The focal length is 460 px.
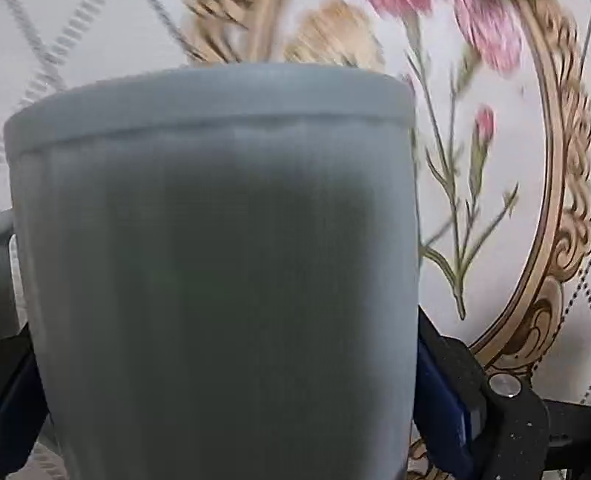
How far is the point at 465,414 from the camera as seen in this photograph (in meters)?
0.08

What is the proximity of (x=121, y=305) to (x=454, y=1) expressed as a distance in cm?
20.9

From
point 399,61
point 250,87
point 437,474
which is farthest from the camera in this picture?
point 437,474

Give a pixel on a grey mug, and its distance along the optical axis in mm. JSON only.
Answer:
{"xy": [216, 332], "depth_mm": 67}

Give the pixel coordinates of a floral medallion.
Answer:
[417, 80]

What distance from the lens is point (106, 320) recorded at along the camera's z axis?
6.6 centimetres

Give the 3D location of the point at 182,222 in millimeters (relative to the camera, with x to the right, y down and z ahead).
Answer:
(-16, -2, 63)

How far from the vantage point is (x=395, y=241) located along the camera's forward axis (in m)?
0.08

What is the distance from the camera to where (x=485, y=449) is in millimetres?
73

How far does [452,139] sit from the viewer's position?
0.20 meters

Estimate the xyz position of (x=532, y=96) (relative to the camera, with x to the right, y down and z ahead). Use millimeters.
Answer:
(125, -67, 204)

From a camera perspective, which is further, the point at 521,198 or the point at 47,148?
the point at 521,198

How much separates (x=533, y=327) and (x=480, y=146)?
99mm

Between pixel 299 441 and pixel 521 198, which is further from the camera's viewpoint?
pixel 521 198

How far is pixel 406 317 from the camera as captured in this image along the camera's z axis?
86 mm

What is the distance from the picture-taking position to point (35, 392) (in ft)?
0.26

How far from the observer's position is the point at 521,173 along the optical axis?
8.09 inches

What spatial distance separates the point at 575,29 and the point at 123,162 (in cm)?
26.0
